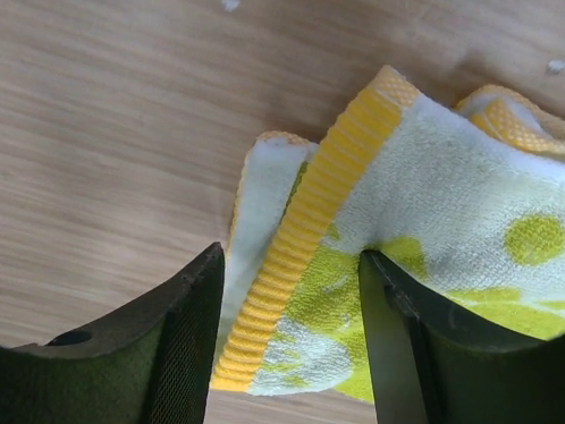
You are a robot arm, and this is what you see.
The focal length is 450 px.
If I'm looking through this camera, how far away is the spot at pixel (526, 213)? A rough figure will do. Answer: 12 centimetres
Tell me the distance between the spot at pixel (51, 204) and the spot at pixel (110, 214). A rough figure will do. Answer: 2 centimetres
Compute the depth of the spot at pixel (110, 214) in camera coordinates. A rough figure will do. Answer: 16 centimetres
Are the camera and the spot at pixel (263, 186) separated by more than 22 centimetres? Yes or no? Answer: no
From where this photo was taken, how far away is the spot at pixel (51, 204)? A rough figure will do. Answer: 16 centimetres
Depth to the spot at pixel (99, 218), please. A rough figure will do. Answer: 16 centimetres
